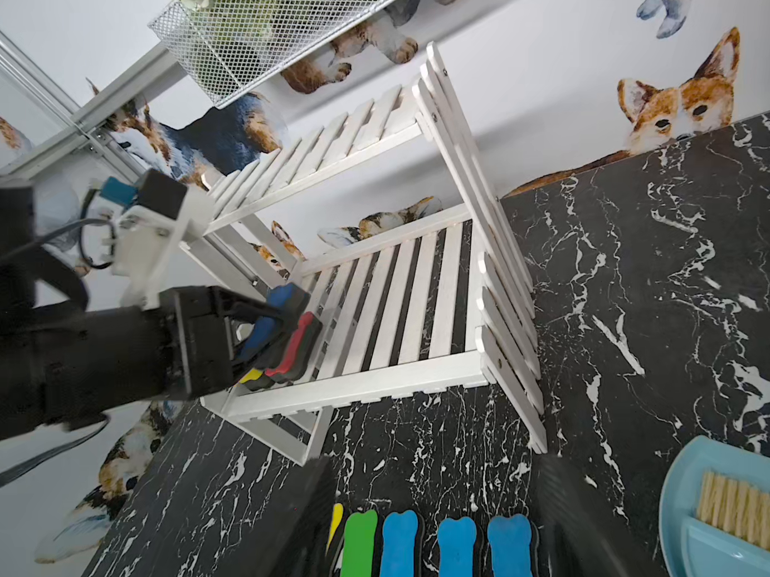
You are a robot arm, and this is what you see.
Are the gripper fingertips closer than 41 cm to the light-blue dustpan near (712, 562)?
Yes
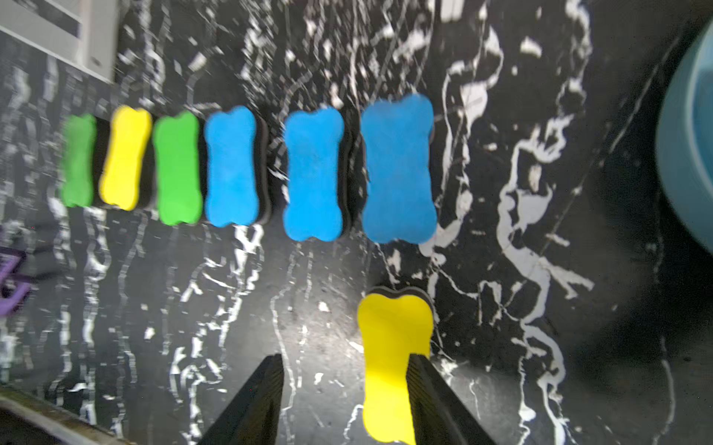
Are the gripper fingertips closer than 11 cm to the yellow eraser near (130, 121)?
No
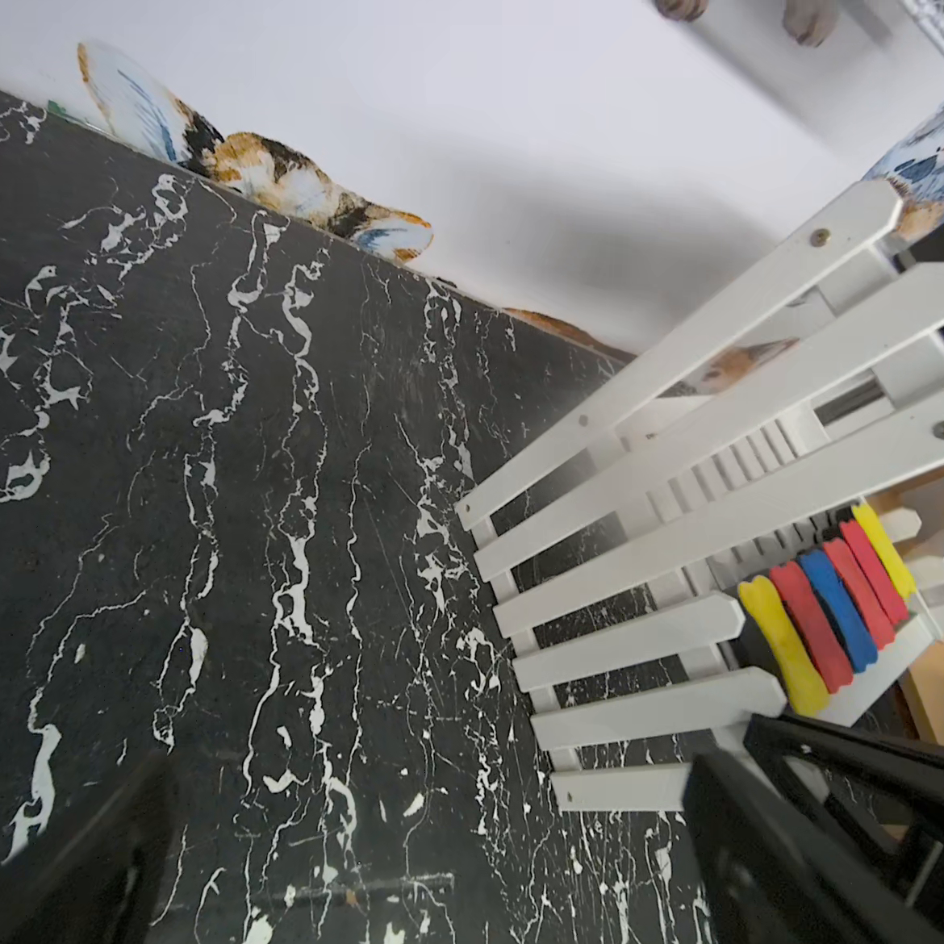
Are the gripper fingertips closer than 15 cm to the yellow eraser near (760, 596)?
No
